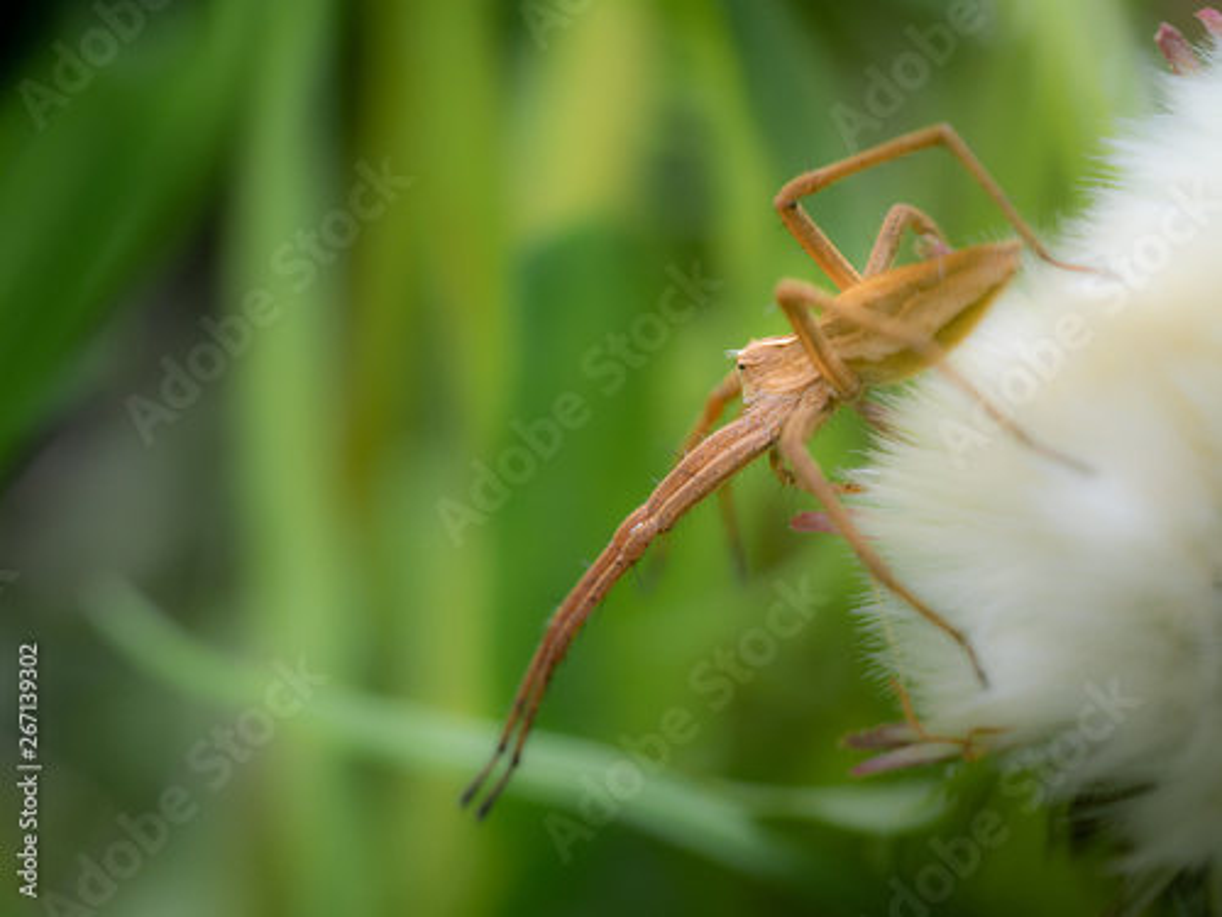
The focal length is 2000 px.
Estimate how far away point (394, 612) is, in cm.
10.7
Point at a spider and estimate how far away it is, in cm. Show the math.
Pixel: (807, 390)
Endpoints: (460, 800), (993, 179)
Size in the image = sqrt((993 - 460)^2 + (800 - 179)^2) = 818 px
True size ≈ 3.0 cm
Distance = focal length * true size / size in the image = 2000 * 3.0 / 818 = 7.3 cm
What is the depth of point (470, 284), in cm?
10.8
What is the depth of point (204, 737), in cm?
11.2
